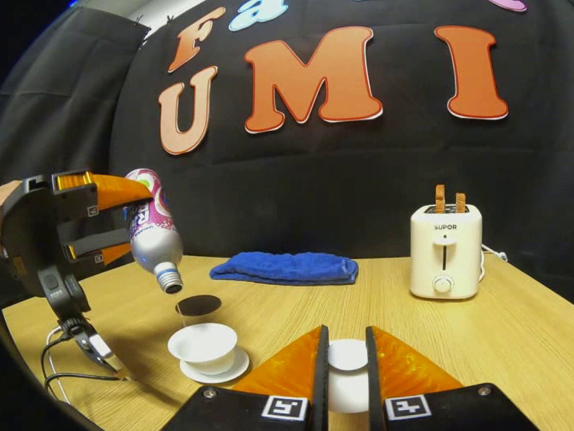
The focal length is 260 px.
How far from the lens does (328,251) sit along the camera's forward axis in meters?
0.68

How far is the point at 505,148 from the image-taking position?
39.7cm

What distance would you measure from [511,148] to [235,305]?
2.328ft

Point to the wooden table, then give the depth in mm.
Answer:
[486, 339], 211 mm

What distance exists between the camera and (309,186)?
0.65 metres

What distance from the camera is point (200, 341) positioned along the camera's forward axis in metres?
0.25

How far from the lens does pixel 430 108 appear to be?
1.524ft

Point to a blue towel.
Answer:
[285, 268]

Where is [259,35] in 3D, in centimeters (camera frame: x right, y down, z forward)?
(-13.1, -63.9, 62.4)

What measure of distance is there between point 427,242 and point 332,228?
32.1 cm

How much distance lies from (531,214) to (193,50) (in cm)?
125.5

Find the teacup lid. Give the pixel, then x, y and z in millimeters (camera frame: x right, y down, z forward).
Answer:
[348, 377], at (25, 91, 101)

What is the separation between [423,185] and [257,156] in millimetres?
441

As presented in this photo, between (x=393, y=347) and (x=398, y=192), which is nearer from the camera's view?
(x=393, y=347)

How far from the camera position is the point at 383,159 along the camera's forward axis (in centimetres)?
55.4

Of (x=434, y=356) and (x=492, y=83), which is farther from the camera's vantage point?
(x=492, y=83)

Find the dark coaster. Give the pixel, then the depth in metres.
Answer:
[198, 304], 0.480 metres

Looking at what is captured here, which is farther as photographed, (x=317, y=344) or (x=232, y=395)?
(x=317, y=344)

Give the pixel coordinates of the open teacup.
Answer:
(204, 345)

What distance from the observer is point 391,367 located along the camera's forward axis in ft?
0.31

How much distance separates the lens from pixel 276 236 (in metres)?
0.73

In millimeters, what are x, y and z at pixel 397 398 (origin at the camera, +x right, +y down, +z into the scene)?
(35, 76, 64)
